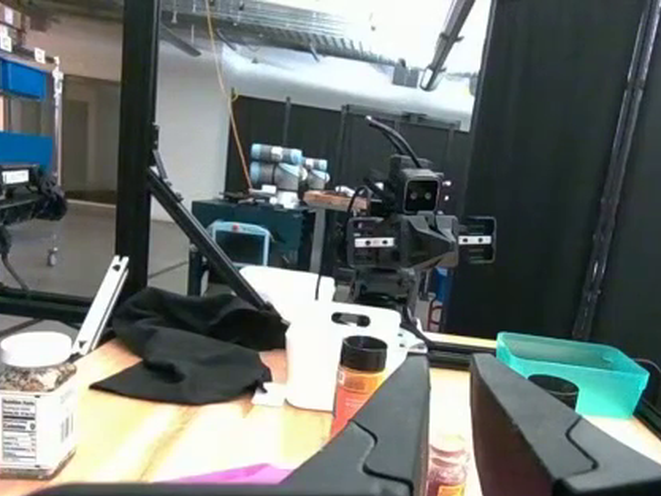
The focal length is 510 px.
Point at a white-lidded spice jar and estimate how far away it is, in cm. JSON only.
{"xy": [34, 390], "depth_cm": 37.8}
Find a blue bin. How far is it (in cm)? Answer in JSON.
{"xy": [622, 374], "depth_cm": 65.6}
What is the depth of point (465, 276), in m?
1.642
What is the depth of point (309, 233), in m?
3.089
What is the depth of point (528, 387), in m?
0.087
